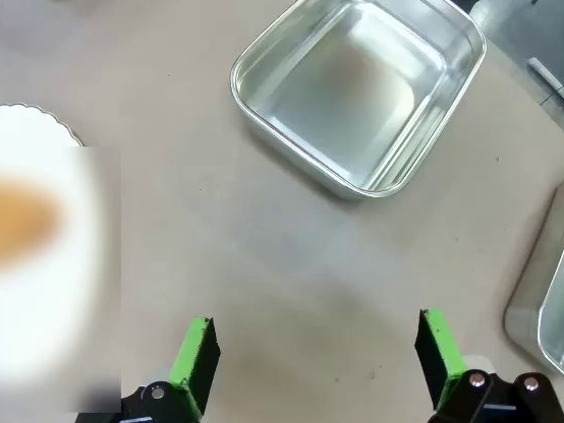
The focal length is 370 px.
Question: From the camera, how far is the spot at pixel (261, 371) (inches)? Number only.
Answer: 9

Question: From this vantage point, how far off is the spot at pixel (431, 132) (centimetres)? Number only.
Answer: 22

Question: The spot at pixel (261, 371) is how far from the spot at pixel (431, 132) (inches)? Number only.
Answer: 8

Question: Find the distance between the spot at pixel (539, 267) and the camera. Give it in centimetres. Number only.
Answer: 24

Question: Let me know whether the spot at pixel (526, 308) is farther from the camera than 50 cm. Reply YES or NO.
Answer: NO

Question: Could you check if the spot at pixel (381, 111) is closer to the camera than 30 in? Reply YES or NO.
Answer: YES

